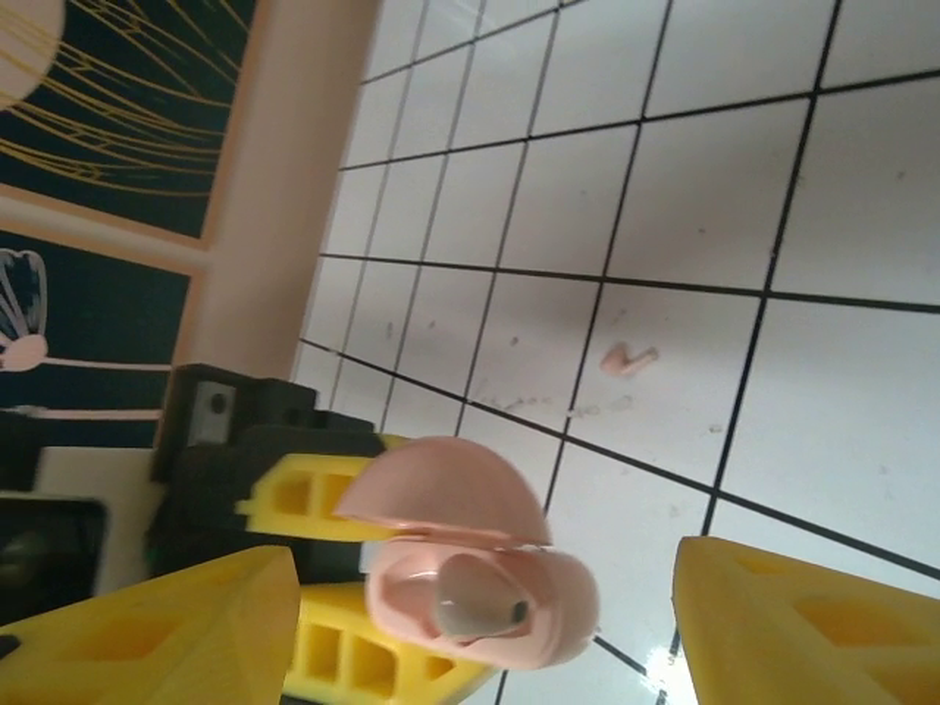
> Based on the image, should the gripper go right or left to line up with the white tile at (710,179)?
right
> which direction in depth does the pale pink charging case at (456,500) travel to get to the white tile: farther from the camera or closer to it?
farther
> If the white tile stays put, which way does the pale pink charging case at (456,500) go to reach it, right or left?
right
> With respect to the picture, does the pale pink charging case at (456,500) head down or up to reach the white tile?
up
